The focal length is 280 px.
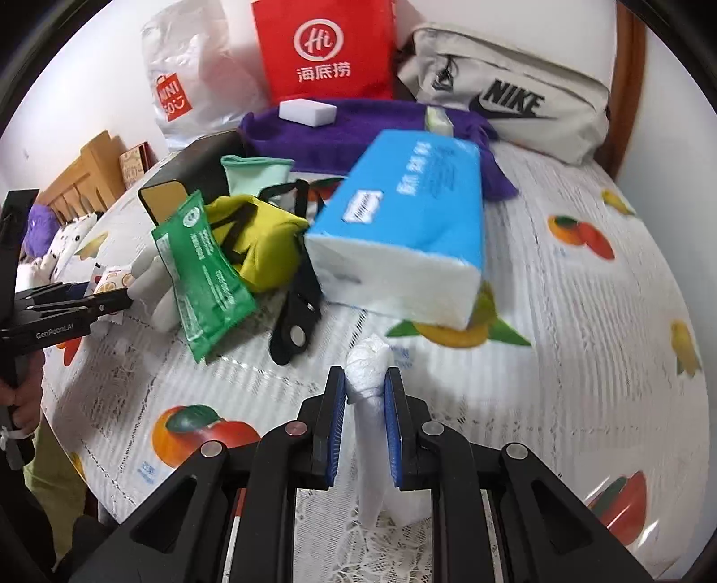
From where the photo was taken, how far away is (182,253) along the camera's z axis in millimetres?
164

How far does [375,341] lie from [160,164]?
0.598m

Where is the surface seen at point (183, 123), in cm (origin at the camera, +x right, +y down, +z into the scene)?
(-34.8, -34.7, 35.7)

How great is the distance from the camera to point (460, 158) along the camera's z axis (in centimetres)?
16.5

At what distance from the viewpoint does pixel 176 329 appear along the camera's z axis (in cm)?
16.6

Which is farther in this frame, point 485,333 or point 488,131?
point 488,131

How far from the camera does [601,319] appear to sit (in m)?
0.150

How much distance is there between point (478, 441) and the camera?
0.117 m

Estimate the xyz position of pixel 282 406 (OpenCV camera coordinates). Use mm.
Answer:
(-43, 54, 135)

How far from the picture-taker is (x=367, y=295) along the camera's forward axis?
153 millimetres

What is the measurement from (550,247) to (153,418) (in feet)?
1.064

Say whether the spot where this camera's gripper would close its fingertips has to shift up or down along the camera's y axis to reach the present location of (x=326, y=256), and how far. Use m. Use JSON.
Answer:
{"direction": "up", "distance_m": 0.061}

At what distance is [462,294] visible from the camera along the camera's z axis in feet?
0.426

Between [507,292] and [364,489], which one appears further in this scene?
[507,292]

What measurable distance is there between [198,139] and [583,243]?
44.5cm

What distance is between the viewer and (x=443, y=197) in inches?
5.38

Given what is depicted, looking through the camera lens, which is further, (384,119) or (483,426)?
(384,119)

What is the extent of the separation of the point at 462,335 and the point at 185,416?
0.172m

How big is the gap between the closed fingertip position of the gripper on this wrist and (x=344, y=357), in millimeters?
25

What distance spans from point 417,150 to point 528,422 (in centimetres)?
18.8

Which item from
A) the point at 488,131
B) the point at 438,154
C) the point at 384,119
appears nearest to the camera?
the point at 438,154

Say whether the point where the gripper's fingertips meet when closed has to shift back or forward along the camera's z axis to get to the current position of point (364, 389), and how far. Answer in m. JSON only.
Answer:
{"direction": "back", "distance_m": 0.021}

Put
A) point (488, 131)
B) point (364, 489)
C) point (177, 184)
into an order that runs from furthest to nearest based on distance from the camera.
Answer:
point (488, 131)
point (177, 184)
point (364, 489)

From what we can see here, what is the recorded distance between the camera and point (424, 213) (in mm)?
130

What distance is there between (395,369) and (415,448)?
47 millimetres

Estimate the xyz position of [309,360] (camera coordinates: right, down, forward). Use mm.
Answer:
(-30, 31, 150)

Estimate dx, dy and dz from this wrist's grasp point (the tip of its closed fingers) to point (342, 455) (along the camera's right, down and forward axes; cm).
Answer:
(-1.2, 3.6, -1.0)
